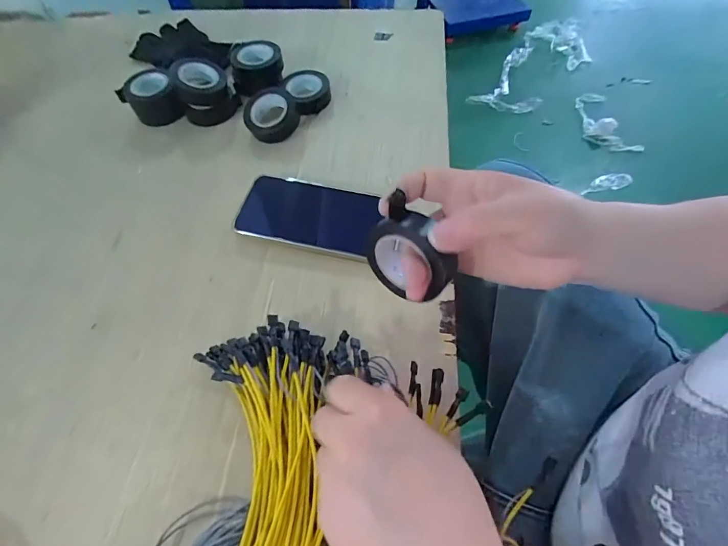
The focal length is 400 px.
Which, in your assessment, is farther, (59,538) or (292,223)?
(292,223)

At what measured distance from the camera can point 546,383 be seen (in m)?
0.367

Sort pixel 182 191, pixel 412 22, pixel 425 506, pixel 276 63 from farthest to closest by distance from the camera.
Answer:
pixel 412 22 > pixel 276 63 > pixel 182 191 > pixel 425 506

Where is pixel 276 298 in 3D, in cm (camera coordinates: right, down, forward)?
(-7.9, 2.3, 35.9)

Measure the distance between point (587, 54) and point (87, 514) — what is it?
247.1 centimetres

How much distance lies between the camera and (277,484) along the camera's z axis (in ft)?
0.852

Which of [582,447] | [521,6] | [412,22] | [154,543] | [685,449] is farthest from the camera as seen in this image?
[521,6]

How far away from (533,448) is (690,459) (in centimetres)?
15.8

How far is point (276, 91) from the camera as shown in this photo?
1.490 ft

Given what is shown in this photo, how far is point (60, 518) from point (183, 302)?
175mm

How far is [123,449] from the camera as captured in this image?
12.01 inches

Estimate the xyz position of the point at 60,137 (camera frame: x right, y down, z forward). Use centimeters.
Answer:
(-36.6, -16.3, 47.9)

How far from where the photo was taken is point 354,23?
575 mm

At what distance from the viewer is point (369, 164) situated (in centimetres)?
44.5

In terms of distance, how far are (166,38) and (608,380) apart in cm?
69.9

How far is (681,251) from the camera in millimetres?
270

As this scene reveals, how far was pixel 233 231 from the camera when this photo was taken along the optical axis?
0.387 metres

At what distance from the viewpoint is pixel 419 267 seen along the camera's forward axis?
24.3cm

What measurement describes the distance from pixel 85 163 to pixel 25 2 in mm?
402

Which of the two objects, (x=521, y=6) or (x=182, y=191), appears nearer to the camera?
(x=182, y=191)

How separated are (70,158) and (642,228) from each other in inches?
22.47

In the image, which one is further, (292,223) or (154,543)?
(292,223)

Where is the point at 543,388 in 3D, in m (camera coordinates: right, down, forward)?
(0.166, 0.107, 0.367)
